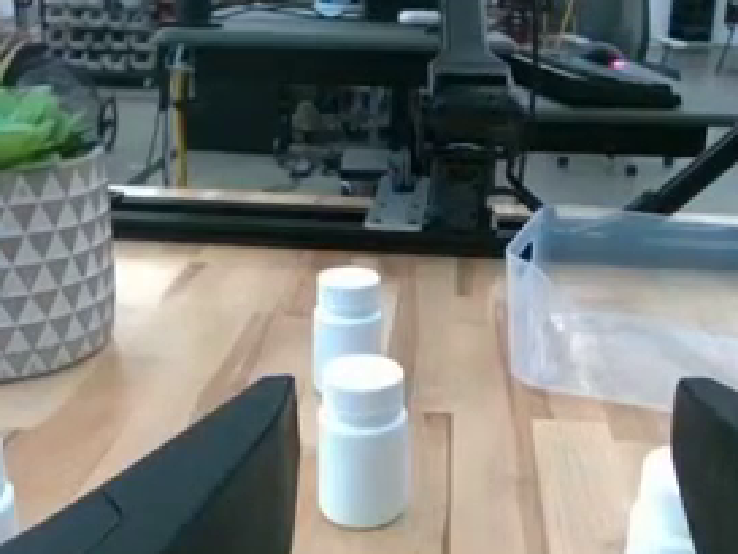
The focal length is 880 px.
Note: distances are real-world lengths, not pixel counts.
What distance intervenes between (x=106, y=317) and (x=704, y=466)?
0.54m

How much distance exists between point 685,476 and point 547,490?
367 millimetres

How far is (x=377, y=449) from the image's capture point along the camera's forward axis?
0.40 meters

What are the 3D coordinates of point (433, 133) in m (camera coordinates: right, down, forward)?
(0.055, -0.120, 0.730)

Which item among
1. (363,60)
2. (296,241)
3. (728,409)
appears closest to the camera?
(728,409)

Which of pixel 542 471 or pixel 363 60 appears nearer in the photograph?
pixel 542 471

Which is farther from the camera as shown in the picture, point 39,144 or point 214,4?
point 214,4

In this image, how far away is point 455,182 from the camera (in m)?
0.76

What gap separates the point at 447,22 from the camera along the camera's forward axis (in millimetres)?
744

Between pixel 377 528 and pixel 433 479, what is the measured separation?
0.169 feet

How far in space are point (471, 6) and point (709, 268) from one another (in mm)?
311

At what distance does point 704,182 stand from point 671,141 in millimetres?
464

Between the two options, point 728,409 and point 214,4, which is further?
point 214,4

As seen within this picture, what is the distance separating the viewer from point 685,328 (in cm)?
50.7

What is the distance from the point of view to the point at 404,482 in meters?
0.42

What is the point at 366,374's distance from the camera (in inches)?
15.80

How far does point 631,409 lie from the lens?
1.743ft

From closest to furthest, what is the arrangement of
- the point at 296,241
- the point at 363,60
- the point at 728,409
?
the point at 728,409
the point at 296,241
the point at 363,60

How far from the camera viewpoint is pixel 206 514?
7.2 centimetres

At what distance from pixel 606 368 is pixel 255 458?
47.2cm

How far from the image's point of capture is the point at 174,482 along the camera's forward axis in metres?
0.08

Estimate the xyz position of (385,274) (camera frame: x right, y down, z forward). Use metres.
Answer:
(0.015, -0.002, 0.743)

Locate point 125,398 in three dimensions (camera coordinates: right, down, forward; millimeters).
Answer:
(-145, 73, 534)
